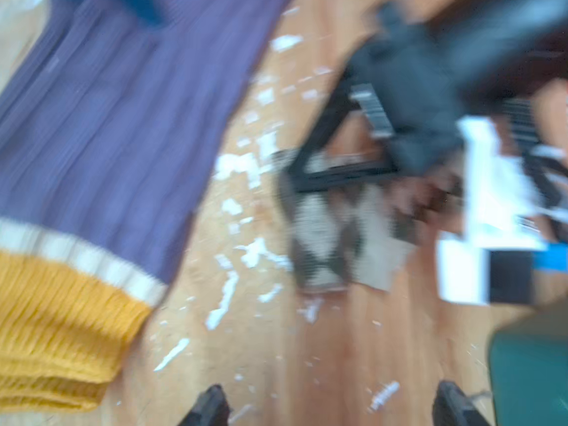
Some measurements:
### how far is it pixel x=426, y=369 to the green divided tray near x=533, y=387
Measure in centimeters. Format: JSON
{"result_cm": 9.4}

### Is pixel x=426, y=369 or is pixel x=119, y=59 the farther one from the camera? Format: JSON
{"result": "pixel x=426, y=369"}

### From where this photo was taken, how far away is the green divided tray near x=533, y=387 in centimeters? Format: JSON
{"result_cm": 25.6}

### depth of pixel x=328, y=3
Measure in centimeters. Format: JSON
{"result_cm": 26.4}

